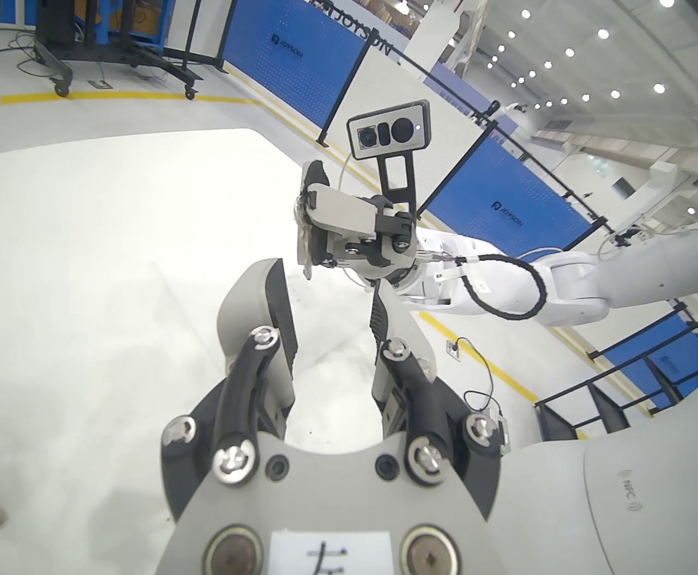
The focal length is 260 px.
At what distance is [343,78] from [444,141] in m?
1.189

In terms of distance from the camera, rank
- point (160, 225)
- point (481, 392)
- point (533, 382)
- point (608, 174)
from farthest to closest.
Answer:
point (608, 174) > point (533, 382) > point (481, 392) > point (160, 225)

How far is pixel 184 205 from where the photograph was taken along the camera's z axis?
1.209ft

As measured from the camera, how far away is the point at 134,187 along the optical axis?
339 millimetres

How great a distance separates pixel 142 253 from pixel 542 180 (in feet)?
10.320

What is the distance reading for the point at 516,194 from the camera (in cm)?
249.8

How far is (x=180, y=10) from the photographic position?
6.770ft

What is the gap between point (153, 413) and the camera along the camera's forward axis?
211 millimetres

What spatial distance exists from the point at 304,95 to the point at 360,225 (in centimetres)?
332.5

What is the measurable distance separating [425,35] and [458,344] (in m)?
4.923

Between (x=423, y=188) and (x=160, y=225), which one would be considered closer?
(x=160, y=225)

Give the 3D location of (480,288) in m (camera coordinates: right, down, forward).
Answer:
(0.132, 0.001, 0.240)

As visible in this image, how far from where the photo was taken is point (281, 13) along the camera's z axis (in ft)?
7.783

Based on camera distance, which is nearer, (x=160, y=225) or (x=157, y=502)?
(x=157, y=502)

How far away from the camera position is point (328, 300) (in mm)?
408

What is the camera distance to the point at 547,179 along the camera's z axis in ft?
7.870

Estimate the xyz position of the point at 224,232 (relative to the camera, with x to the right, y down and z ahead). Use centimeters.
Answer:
(-16.7, -8.0, 37.9)

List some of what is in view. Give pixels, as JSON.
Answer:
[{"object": "key", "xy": [306, 250]}]
